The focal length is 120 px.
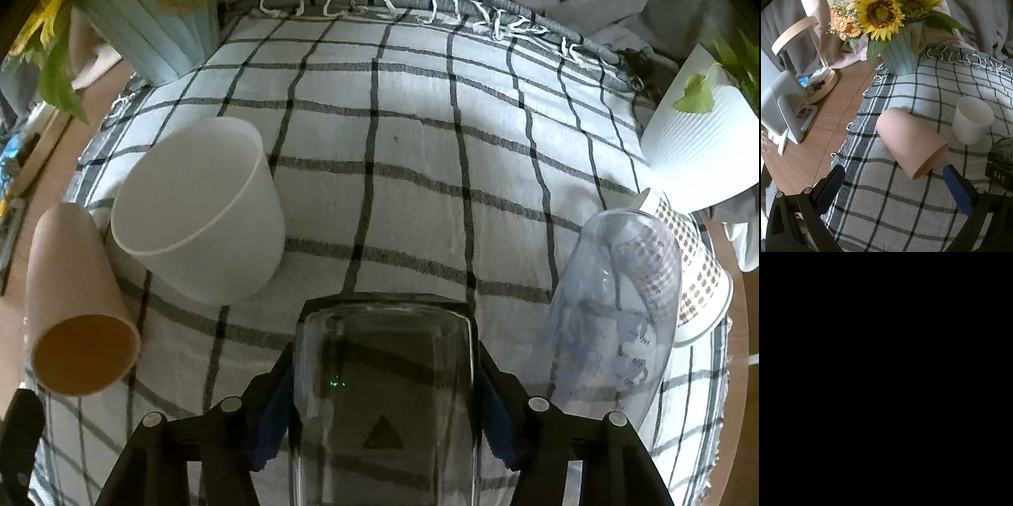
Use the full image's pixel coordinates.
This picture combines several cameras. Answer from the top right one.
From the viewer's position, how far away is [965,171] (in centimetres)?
15.7

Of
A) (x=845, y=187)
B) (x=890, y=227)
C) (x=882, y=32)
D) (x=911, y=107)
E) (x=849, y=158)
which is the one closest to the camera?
(x=890, y=227)

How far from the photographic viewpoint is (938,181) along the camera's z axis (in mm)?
162

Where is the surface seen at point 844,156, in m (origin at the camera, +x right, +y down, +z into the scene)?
(-0.087, 0.061, 0.227)

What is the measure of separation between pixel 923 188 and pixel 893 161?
0.07 metres

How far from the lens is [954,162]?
17.0cm

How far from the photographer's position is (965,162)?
165mm

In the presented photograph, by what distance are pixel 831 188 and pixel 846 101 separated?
28.8cm

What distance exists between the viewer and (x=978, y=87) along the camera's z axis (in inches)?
9.54

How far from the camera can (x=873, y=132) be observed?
24.0 cm

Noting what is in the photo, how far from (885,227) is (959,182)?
0.493 feet

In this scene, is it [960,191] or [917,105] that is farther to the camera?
[917,105]

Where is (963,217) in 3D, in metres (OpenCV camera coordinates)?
(0.119, 0.144, 0.115)

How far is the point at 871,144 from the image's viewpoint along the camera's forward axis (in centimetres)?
22.5

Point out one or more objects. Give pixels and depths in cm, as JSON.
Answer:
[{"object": "pink cup", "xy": [911, 143], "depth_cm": 14.1}]

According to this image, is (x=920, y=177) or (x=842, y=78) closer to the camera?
(x=920, y=177)

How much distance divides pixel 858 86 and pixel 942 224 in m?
0.40

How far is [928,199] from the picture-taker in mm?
150
